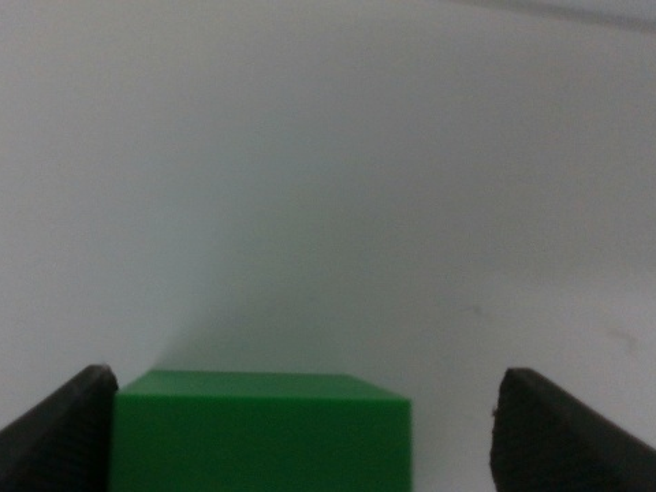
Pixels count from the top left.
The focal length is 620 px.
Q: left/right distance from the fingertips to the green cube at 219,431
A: 0.016 m to the left
